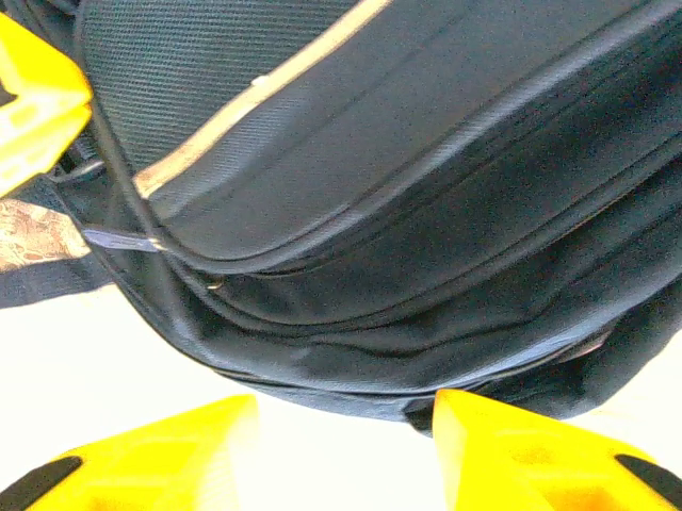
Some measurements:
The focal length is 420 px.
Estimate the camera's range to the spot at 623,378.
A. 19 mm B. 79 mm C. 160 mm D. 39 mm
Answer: C
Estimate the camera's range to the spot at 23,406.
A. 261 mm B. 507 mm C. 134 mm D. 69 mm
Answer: A
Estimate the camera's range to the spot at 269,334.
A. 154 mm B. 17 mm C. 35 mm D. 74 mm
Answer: A
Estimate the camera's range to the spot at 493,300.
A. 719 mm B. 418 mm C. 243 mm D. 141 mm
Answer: D
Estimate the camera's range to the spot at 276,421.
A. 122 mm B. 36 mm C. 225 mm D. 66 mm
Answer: C
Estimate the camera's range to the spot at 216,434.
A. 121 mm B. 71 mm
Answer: B
